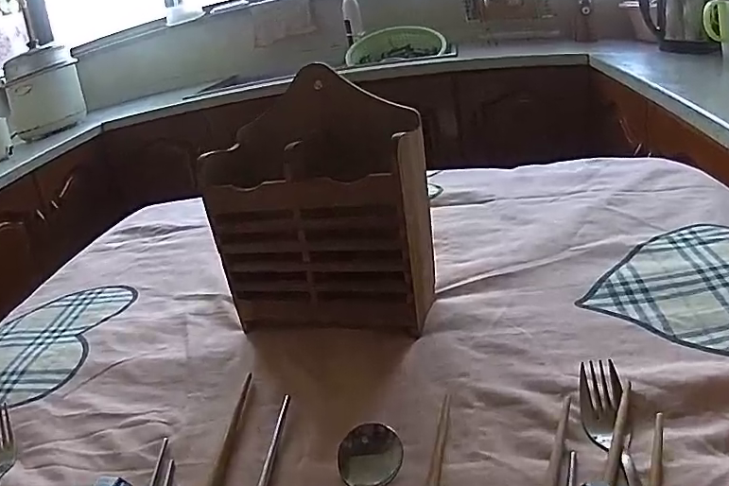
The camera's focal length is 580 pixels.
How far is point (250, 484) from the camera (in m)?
0.302
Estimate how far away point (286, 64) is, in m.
1.944
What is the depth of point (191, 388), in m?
0.388
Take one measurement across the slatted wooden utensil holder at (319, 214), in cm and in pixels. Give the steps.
Real size ≈ 19.0 cm
Opposite edges: (303, 67), (324, 325)
Apparent size = √((324 − 303)² + (325 − 67)²) = 259 px
